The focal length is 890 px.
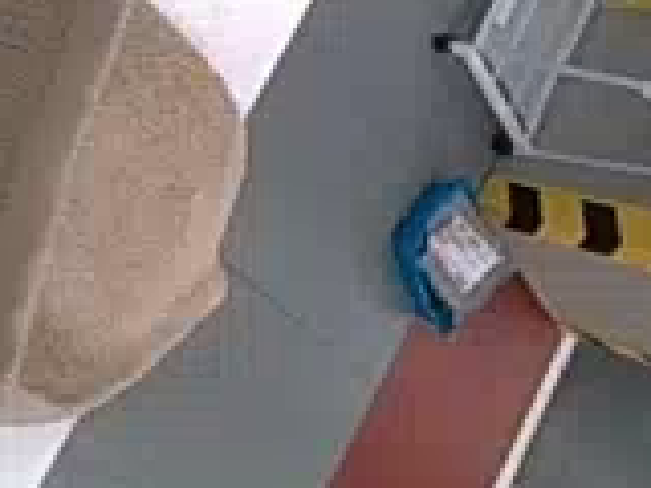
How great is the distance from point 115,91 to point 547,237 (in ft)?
6.073

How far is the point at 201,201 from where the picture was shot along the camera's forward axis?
0.329 metres

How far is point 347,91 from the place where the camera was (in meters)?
1.676

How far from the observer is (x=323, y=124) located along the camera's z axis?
1.643 m

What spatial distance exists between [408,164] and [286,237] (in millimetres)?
380

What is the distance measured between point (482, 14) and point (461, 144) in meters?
0.294

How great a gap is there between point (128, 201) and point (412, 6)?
1.552 m

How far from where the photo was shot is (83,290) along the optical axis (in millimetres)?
302

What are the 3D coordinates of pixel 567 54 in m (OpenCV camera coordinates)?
(0.588, -0.463, 2.150)

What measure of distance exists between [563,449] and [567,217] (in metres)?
1.304

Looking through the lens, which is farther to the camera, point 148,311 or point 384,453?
point 384,453

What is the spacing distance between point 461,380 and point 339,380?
0.551 meters

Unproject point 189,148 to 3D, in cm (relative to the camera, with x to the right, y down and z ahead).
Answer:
(-4.9, -3.4, 31.5)

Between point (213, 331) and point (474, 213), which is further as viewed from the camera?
point (474, 213)

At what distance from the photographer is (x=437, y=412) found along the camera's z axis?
2277 millimetres

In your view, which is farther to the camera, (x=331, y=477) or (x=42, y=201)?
(x=331, y=477)

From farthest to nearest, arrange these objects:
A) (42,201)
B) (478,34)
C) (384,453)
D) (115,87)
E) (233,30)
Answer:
1. (384,453)
2. (478,34)
3. (233,30)
4. (115,87)
5. (42,201)

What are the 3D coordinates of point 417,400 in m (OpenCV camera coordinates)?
(0.220, 0.379, 2.174)

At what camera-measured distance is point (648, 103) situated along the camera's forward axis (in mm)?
2004

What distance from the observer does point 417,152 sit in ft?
6.243

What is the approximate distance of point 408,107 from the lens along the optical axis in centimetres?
183.7

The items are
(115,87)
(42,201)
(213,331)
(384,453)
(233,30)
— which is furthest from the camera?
(384,453)

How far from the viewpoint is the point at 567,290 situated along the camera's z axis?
7.582 feet
